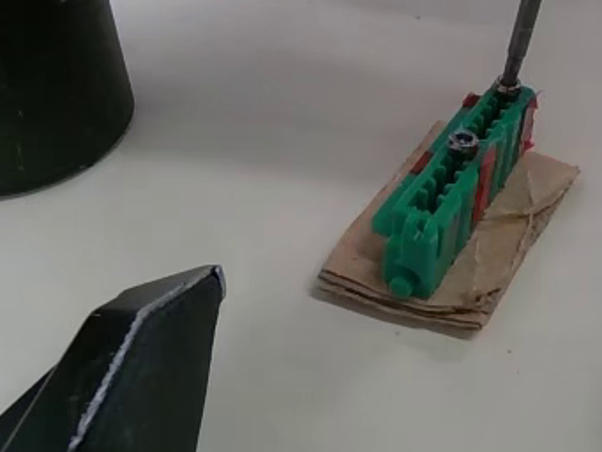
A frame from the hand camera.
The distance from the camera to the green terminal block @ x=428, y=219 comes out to 10.1 cm.
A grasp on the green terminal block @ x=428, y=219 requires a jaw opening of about 1.3 cm.
